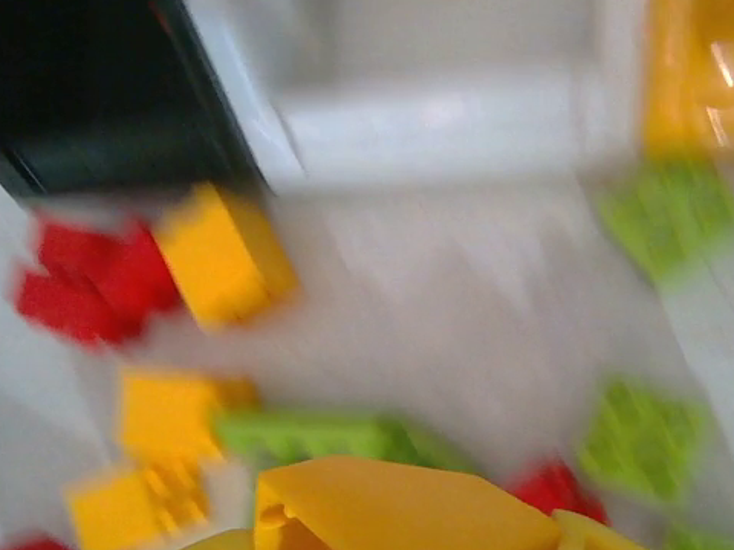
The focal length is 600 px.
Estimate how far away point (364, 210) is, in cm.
23.2
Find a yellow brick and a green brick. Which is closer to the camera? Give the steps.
Yellow brick: pixel (228, 262), depth ≈ 21.5 cm
Green brick: pixel (676, 210), depth ≈ 17.6 cm
Comparison: 17.6 < 21.5
Closer: green brick
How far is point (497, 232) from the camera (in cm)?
21.4
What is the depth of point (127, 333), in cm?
25.3
